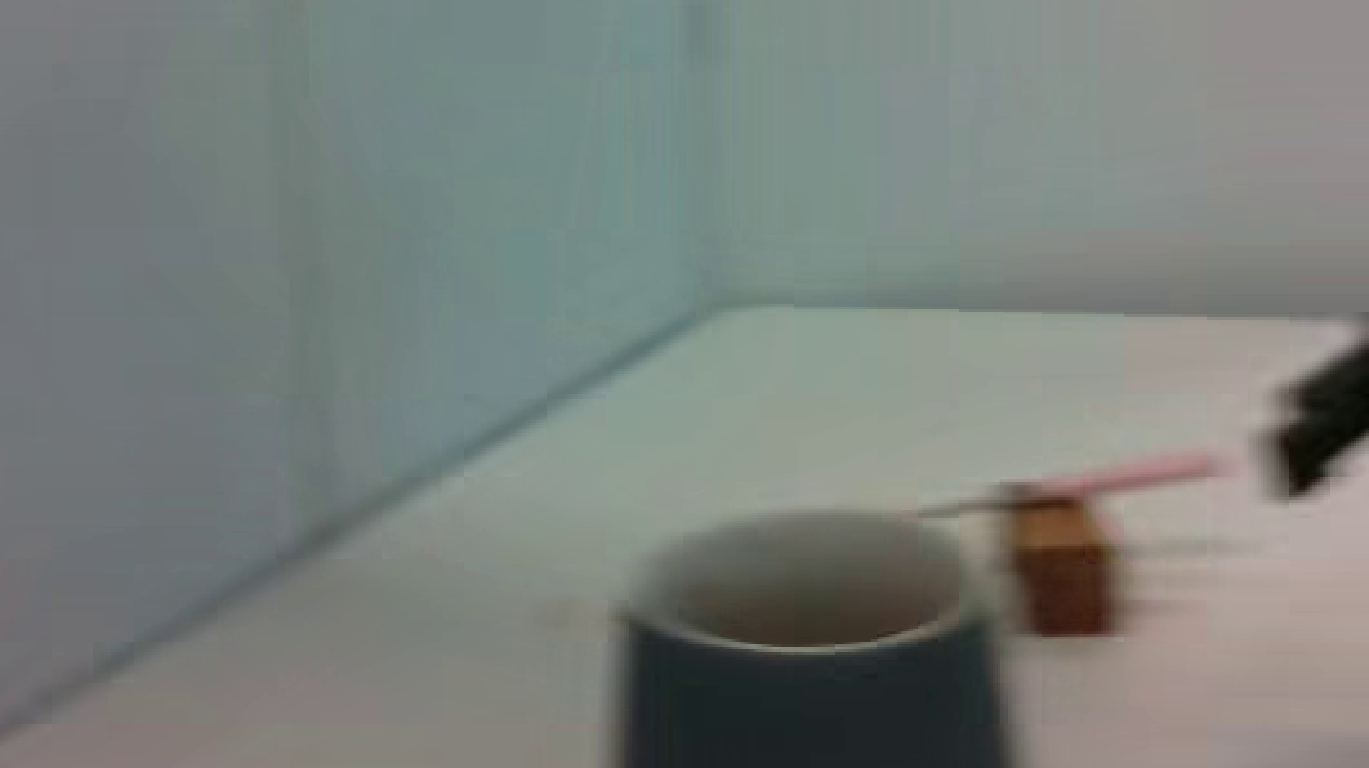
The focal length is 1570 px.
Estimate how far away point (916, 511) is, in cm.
61.2
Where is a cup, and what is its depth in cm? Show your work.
Pixel: (808, 666)
Opposite edges: (625, 659), (993, 659)
Span in pixels = 993 − 625 = 368 px
Physical span ≈ 7.6 cm
Distance from the camera = focal length × physical span / span in pixels = 1570 × 7.6 / 368 = 32.4 cm
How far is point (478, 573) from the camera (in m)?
0.595
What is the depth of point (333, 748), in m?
0.473
